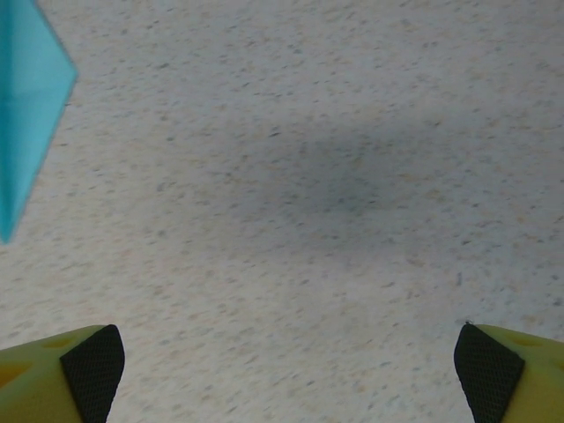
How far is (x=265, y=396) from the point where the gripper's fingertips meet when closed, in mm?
131

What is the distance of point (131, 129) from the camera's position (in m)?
0.247

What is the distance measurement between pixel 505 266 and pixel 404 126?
11.2 cm

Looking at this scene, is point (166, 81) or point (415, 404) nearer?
point (415, 404)

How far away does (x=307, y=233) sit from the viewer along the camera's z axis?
8.82 inches

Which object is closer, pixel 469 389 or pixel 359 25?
pixel 469 389

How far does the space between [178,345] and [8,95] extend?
22.6 cm

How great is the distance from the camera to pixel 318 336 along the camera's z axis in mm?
209

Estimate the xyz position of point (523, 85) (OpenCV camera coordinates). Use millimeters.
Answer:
(171, -93, 243)

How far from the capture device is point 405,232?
0.727 ft

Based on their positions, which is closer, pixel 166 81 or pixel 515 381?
pixel 515 381

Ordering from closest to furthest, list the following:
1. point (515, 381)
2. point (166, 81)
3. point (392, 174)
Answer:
point (515, 381) → point (392, 174) → point (166, 81)

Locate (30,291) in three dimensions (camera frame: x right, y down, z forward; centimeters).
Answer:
(-16.5, 5.0, 22.2)

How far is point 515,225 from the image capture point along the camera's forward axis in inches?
8.65

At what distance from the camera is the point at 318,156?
23.6 cm

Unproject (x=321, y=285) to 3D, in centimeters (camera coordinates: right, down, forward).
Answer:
(2.4, 4.4, 21.6)

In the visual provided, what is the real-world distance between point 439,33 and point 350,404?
26.5 cm

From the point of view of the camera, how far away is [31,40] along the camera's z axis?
0.267 metres

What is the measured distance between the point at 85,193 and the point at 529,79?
0.323 metres

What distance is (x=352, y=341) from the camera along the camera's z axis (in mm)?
207

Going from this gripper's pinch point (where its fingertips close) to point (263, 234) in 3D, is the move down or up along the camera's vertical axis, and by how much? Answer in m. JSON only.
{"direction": "up", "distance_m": 0.022}

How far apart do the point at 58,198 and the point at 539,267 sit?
0.320 meters

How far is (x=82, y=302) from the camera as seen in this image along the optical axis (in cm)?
21.9

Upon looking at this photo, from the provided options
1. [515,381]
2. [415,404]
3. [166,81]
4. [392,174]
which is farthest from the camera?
[166,81]

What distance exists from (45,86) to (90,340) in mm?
255

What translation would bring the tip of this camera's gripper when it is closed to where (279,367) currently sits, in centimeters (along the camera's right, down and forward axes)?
(-0.3, 5.7, 11.2)

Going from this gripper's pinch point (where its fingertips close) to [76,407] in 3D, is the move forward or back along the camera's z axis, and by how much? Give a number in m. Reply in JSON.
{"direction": "back", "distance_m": 0.017}
